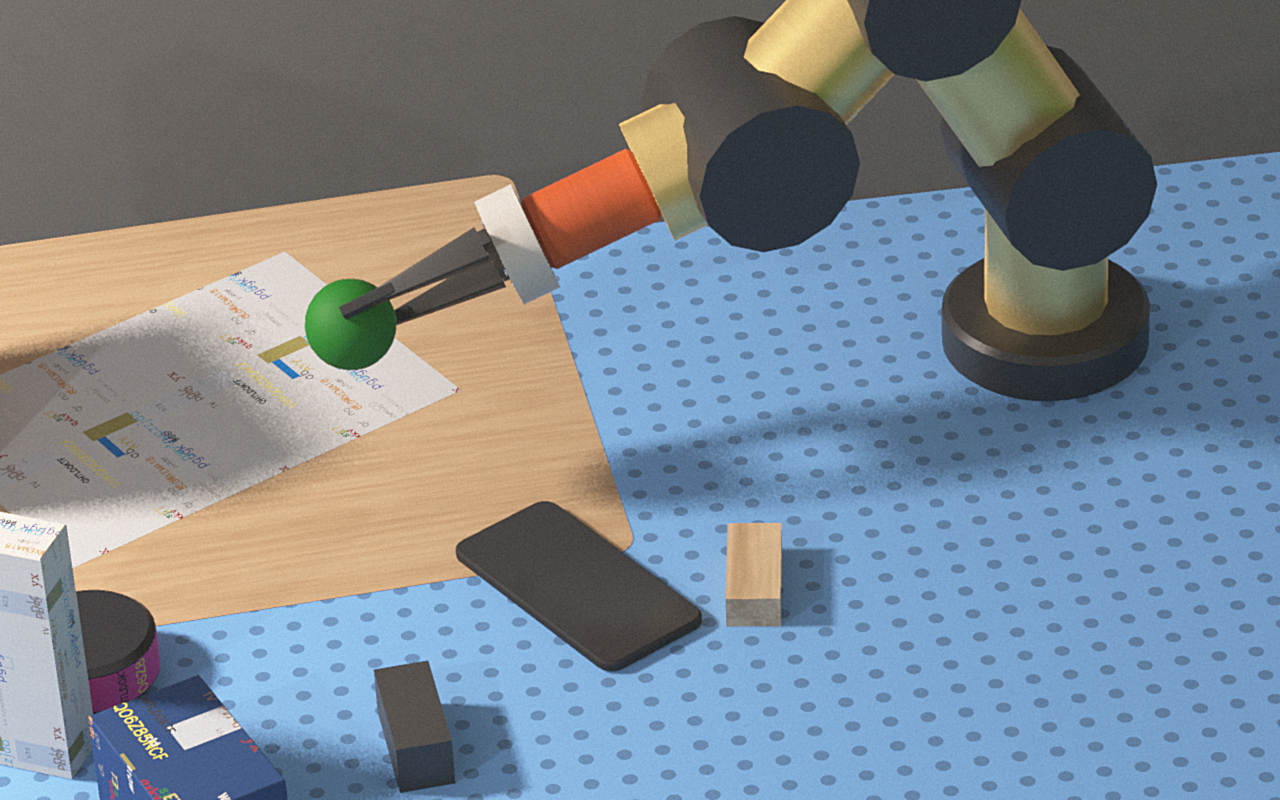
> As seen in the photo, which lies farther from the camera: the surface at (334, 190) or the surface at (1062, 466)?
The surface at (334, 190)
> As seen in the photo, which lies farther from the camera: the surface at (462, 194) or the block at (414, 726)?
The surface at (462, 194)
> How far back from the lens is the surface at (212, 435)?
About 307 cm
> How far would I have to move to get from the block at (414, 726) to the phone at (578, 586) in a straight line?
About 19 cm
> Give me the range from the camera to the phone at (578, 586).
About 291 cm
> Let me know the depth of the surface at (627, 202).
About 290 cm
